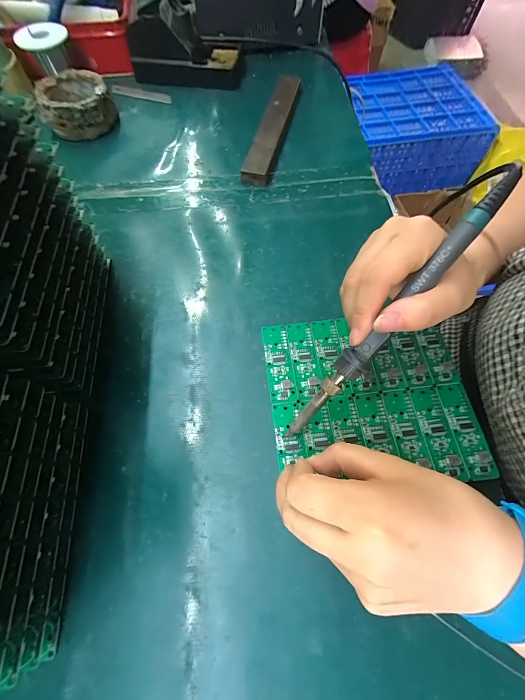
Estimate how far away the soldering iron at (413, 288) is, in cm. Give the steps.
Edges: (516, 162), (286, 435)
Physical span parallel to the image plane ≈ 22.6 cm
Span in pixels = √((516 - 286)² + (435 - 162)²) = 357 px
Focal length ≈ 300 px
Depth = focal length × physical span / span in pixels = 300 × 22.6 / 357 = 19.0 cm
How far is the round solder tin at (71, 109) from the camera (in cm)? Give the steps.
Edges: (35, 105), (115, 105)
Physical span parallel to the image plane ≈ 10.2 cm
Span in pixels = 115 - 35 = 80 px
Depth = focal length × physical span / span in pixels = 300 × 10.2 / 80 = 38.2 cm
